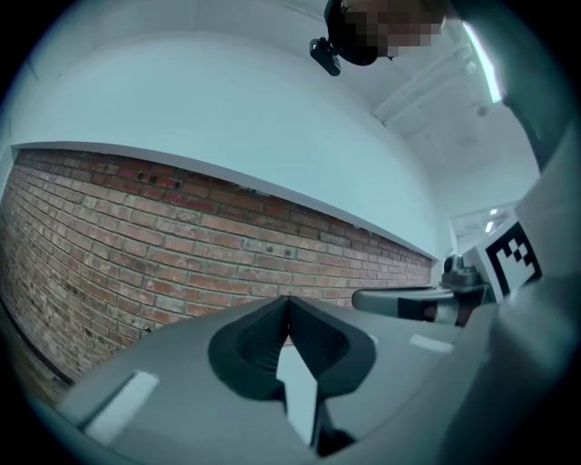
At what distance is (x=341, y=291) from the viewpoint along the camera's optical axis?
2.101 feet

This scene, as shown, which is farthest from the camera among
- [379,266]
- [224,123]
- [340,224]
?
[379,266]

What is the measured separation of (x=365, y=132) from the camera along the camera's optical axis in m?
0.77

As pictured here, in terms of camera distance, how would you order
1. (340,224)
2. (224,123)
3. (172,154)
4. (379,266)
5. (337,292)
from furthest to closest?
(379,266), (340,224), (337,292), (224,123), (172,154)

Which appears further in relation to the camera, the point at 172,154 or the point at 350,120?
the point at 350,120

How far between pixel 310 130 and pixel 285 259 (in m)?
0.59

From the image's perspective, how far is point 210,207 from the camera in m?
0.47

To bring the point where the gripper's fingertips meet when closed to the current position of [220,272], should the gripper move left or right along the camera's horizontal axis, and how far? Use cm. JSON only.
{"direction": "left", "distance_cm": 24.9}

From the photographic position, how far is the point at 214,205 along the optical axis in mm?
475

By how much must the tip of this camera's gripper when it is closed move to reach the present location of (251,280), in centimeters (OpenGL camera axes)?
(-14.4, -13.2, -37.5)

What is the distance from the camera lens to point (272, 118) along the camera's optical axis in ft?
1.56

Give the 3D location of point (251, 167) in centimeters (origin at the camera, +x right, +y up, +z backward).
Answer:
(-12.1, 20.4, -41.3)

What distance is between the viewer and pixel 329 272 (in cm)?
62.8

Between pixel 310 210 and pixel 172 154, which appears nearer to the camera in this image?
pixel 172 154

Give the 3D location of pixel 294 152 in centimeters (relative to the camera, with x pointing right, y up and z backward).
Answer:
(2.4, 30.4, -48.8)

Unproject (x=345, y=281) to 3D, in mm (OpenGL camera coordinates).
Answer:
(297, -269, -660)

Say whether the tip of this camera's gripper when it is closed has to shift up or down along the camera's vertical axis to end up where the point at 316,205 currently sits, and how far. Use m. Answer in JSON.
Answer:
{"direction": "up", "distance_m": 0.152}

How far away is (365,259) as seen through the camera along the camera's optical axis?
751 millimetres

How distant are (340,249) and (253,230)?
0.45m

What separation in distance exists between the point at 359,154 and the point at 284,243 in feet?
2.11

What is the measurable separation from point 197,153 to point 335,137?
634mm

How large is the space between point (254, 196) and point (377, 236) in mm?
818

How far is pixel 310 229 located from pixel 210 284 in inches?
18.32

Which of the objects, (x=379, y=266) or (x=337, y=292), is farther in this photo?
(x=379, y=266)

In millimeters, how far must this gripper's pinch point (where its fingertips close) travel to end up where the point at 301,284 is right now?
487

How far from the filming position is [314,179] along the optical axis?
504 mm

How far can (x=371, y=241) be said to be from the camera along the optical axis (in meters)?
0.80
